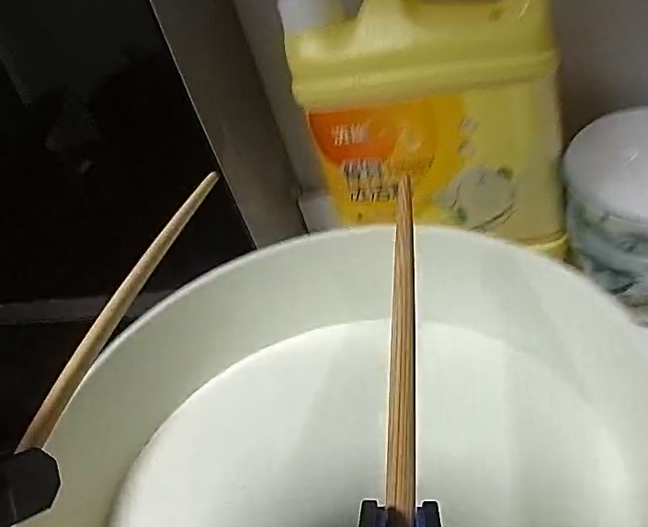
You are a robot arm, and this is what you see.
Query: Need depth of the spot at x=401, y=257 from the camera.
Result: The camera is separated from the spot at x=401, y=257 by 18.8 centimeters.
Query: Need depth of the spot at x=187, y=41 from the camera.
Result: The camera is separated from the spot at x=187, y=41 by 32.9 centimeters.
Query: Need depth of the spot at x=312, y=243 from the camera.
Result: The camera is separated from the spot at x=312, y=243 by 31.2 centimeters.
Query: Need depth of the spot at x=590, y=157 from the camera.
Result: The camera is separated from the spot at x=590, y=157 by 28.5 centimeters.
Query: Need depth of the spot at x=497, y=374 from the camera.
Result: The camera is separated from the spot at x=497, y=374 by 27.0 centimeters.
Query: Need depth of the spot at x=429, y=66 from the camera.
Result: The camera is separated from the spot at x=429, y=66 by 26.5 centimeters.
